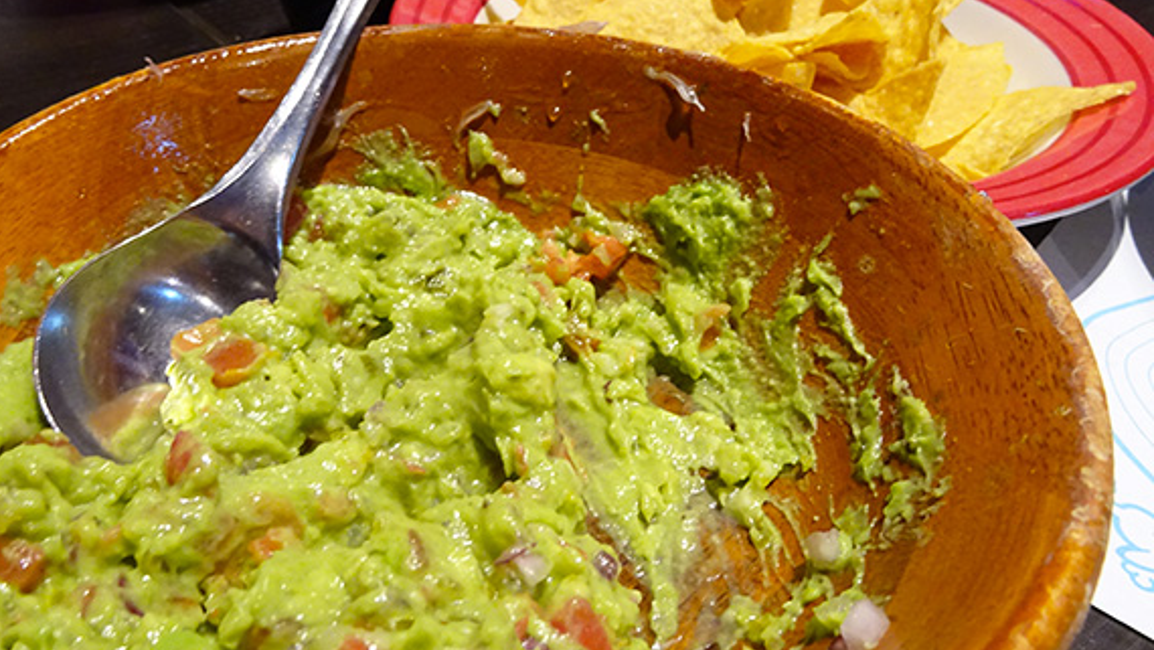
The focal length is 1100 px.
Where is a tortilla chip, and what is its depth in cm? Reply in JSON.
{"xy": [1021, 126], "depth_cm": 30.7}
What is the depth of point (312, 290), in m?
0.246
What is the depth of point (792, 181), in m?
0.246
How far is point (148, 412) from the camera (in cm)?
23.0
